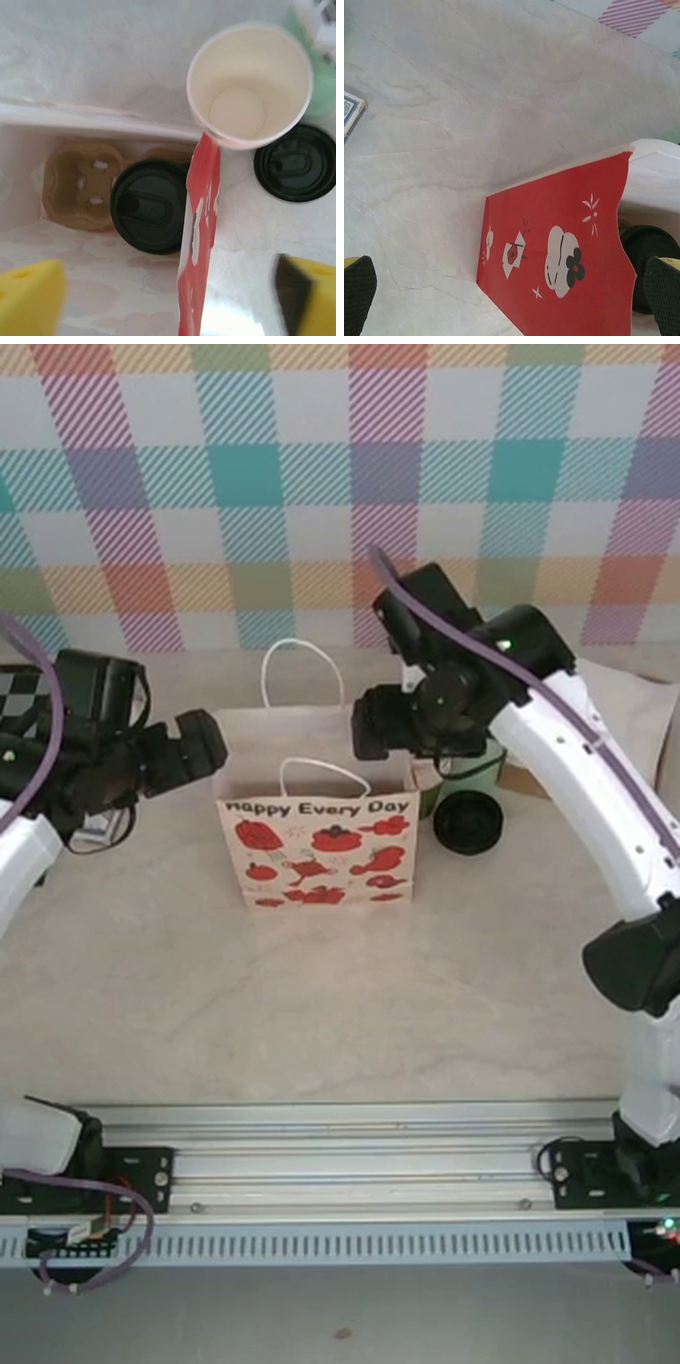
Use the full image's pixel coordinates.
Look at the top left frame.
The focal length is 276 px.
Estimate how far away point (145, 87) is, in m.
0.376
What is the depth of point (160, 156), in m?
0.317
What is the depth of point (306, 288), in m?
0.071
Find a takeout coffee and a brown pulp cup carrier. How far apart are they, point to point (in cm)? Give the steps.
Takeout coffee: pixel (150, 205), depth: about 24.2 cm
Brown pulp cup carrier: pixel (78, 183), depth: about 38.1 cm
Offset in the image plane: about 10.8 cm
Depth offset = 38.1 - 24.2 = 13.9 cm
Straight-line distance = sqrt(offset in the image plane^2 + depth offset^2) = sqrt(10.8^2 + 13.9^2) = 17.6 cm
